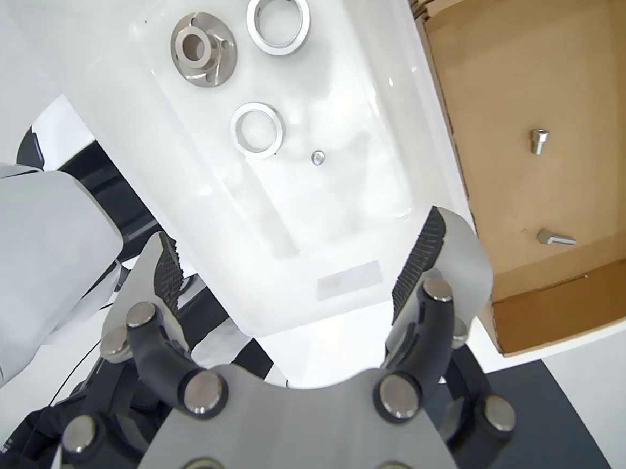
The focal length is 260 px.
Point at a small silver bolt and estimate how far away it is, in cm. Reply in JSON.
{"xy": [538, 135], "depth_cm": 21.2}
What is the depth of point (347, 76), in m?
0.214
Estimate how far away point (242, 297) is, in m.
0.244
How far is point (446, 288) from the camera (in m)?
0.079
